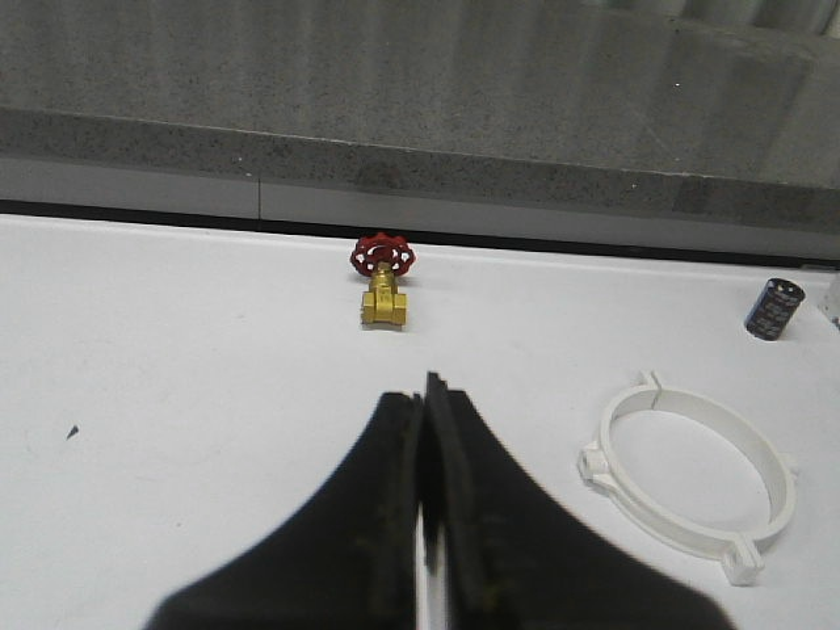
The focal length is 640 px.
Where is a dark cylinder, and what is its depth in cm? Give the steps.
Location: (780, 298)
Endpoints: (756, 335), (791, 282)
Span in the image = √((791 - 756)² + (335 - 282)²) = 64 px
Real span ≈ 5.1 cm
Distance = focal length · real span / span in the image = 640 · 5.1 / 64 = 51.0 cm
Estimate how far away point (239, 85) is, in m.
0.588
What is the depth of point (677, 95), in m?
0.719
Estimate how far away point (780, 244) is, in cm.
63.5
